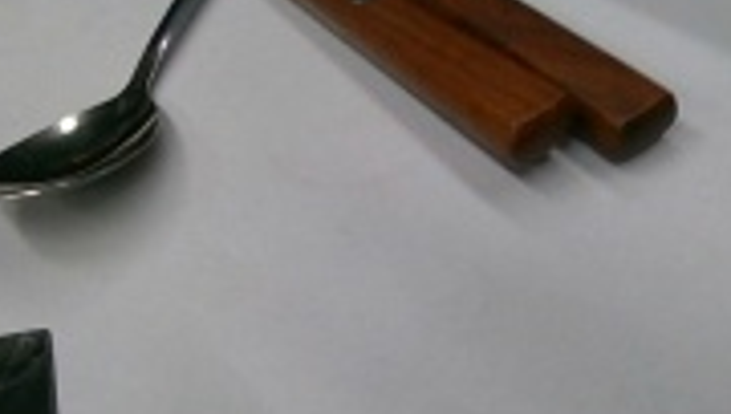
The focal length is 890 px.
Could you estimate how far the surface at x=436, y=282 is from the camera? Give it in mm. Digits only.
157

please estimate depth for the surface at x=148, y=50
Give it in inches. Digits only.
8.5

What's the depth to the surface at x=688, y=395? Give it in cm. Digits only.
13.4

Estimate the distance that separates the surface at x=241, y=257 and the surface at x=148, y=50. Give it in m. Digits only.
0.072

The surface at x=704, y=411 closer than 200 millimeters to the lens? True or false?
true

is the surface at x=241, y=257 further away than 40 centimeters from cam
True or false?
false

